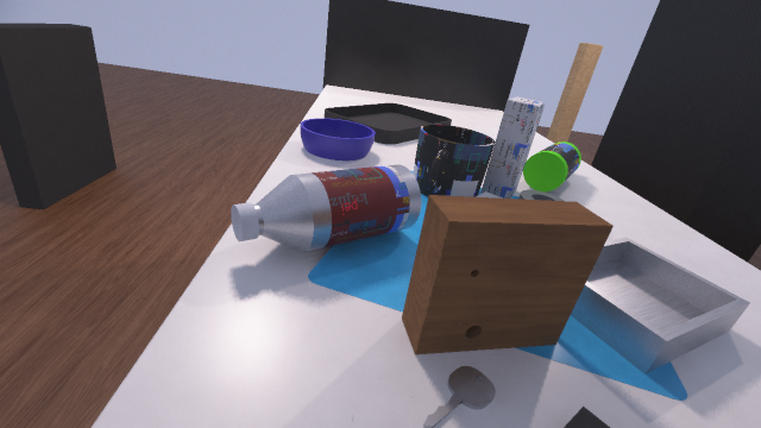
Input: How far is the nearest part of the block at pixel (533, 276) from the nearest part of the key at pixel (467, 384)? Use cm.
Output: 1.3 centimetres
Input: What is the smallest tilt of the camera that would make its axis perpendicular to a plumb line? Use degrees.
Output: 26°
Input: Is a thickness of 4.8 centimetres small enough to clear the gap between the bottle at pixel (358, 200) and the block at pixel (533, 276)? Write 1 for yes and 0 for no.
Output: 1
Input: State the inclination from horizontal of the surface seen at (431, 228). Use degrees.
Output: 90°
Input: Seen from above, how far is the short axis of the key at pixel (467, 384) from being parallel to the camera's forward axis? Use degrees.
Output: 41°
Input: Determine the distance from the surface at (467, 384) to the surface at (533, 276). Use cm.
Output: 7.8 centimetres
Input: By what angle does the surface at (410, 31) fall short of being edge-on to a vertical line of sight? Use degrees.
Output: 0°
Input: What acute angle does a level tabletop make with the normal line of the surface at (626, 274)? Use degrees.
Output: 89°
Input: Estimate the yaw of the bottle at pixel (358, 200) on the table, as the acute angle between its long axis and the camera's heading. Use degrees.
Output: 51°
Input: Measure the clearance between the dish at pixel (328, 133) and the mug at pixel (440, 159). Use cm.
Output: 9.0 centimetres
